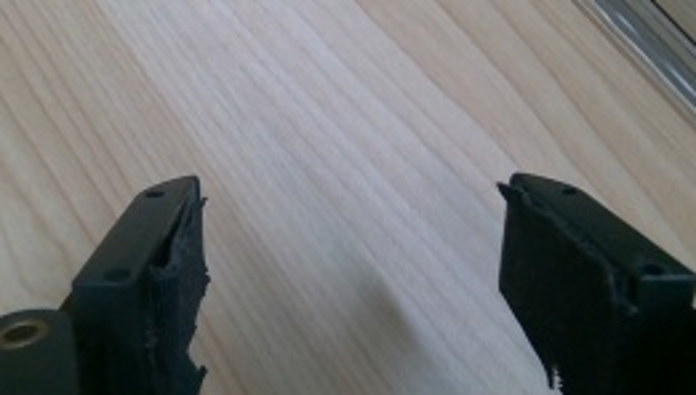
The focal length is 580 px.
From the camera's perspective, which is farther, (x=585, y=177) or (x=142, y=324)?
(x=585, y=177)

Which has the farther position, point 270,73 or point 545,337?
point 270,73

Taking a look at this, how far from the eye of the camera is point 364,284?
0.422 feet

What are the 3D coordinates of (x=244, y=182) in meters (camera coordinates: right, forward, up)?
(-0.023, 0.129, 0.003)

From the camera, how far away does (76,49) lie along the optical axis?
0.423 feet

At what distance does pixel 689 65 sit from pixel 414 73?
85mm

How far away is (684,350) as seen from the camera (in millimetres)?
71

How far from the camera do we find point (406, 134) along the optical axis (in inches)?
5.65

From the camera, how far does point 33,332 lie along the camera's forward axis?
6.4cm

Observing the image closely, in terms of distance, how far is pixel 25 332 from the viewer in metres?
0.06

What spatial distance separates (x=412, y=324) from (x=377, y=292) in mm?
10

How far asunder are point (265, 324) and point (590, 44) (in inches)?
4.74

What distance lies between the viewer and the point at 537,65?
161 millimetres

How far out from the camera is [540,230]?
0.09 meters

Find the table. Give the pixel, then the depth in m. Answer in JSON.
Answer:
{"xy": [9, 57], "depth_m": 0.124}

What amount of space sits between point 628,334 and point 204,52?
0.353ft

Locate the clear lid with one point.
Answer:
[676,57]

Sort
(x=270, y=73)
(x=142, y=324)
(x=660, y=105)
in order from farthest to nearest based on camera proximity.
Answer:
(x=660, y=105), (x=270, y=73), (x=142, y=324)

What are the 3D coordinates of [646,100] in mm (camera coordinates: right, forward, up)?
(83, 166, 27)
